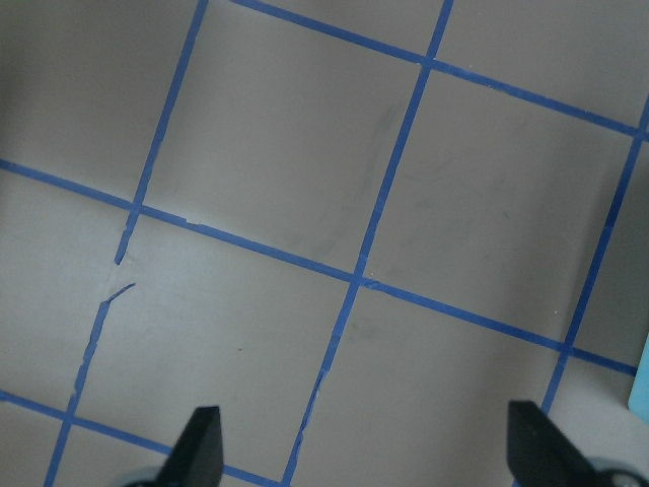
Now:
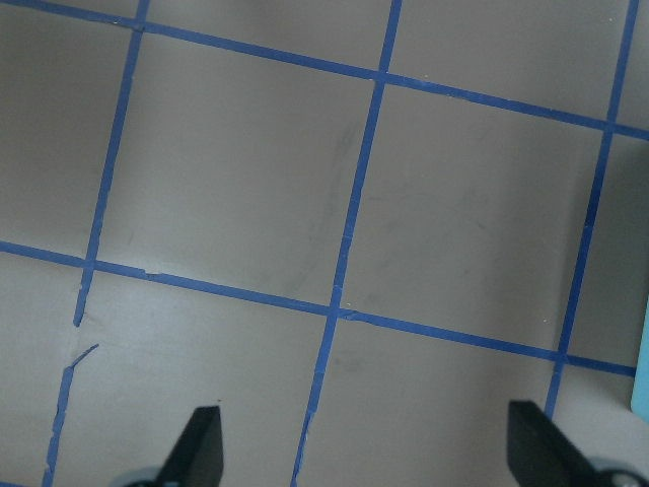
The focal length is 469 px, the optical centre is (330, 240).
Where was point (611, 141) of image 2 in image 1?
[640, 148]
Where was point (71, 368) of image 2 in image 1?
[107, 303]
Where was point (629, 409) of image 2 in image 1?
[626, 407]
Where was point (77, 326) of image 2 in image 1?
[117, 264]
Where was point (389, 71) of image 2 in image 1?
[436, 58]
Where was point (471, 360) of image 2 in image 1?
[480, 341]
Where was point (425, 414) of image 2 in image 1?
[431, 386]
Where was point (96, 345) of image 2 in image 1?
[133, 284]
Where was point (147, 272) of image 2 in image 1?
[188, 221]
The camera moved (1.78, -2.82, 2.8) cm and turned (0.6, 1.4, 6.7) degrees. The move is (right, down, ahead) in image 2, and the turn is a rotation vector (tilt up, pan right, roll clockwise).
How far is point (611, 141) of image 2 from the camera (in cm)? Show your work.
In image 1: (640, 148)
Lens distortion: small
Corrected for the turn = (640, 148) rotated by (-0.6, -1.4, -6.7) degrees = (611, 120)
Parallax in y = 120 - 141 = -21 px
Pixels from centre = 120 - 240 = -120 px
Depth = (focal length * move down - pixels from centre * move ahead) / parallax = (469 * (-2.82) - (-120) * 2.8) / (-21) = (-1322.58 - (-336)) / (-21) = -986.58 / (-21) = 47.0 cm
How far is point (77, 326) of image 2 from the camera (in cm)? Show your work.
In image 1: (117, 264)
Lens distortion: small
Corrected for the turn = (117, 264) rotated by (-0.6, -1.4, -6.7) degrees = (107, 295)
Parallax in y = 295 - 326 = -31 px
Pixels from centre = 295 - 240 = 55 px
Depth = (focal length * move down - pixels from centre * move ahead) / parallax = (469 * (-2.82) - 55 * 2.8) / (-31) = (-1322.58 - 154) / (-31) = -1476.58 / (-31) = 47.6 cm
